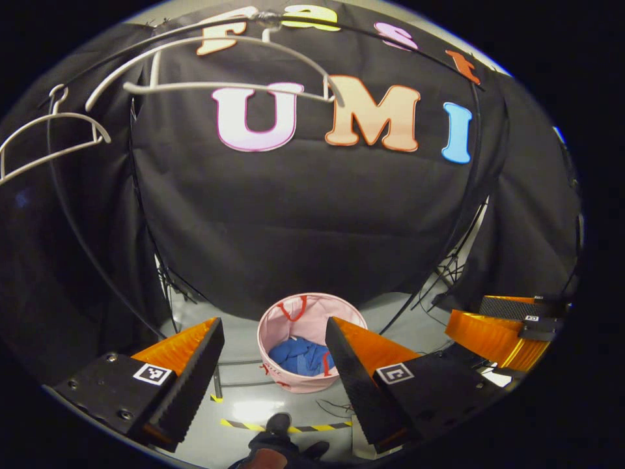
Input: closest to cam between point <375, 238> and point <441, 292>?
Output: point <375, 238>
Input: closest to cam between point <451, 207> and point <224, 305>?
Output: point <451, 207>
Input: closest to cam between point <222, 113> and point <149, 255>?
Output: point <222, 113>
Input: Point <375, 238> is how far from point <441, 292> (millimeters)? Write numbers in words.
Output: one thousand eighty-three millimetres
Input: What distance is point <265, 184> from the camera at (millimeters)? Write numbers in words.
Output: six hundred fifty-eight millimetres
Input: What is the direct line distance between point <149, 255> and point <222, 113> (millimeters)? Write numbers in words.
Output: seven hundred sixty-seven millimetres
